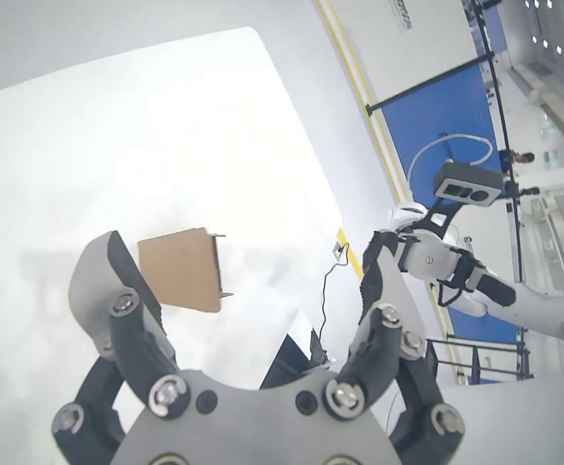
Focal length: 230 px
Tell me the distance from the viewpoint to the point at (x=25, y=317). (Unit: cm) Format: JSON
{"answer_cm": 20.5}
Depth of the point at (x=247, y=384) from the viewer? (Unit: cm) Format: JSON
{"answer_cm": 42.9}
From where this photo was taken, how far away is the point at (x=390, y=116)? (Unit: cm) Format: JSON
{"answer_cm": 276.6}
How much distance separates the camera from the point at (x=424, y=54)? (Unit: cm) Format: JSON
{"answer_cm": 226.6}
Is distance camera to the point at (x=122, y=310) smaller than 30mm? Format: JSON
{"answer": false}
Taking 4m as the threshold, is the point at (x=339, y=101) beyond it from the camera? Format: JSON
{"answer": false}
